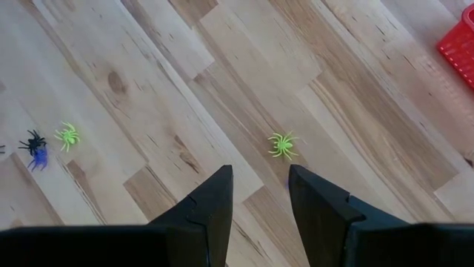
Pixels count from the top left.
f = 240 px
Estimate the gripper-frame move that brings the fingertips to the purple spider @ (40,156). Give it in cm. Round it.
Using the gripper's own axes, the move from the fingertips to the purple spider @ (40,156) is 26 cm to the left, 7 cm down and 17 cm forward.
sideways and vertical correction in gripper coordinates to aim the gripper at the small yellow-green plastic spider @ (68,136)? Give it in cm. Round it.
It's 22 cm to the left and 5 cm down.
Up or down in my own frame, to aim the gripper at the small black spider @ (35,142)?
In the end effector's frame, pointing straight at the small black spider @ (35,142) requires the gripper to move down.
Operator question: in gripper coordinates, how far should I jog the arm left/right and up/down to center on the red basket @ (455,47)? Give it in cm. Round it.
The in-plane displacement from the gripper axis to the red basket @ (455,47) amounts to 20 cm to the right and 5 cm up.
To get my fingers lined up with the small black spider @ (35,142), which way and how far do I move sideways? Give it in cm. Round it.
27 cm to the left, roughly.
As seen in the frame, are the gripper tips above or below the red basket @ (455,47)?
The gripper tips appear below the red basket @ (455,47) in the frame.
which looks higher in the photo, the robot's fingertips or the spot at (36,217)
The robot's fingertips are higher in the photo.
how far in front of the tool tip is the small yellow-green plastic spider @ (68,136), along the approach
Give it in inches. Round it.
7 in from the fingertips.
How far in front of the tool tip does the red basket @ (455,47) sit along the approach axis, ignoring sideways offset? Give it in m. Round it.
Looks like 0.15 m.
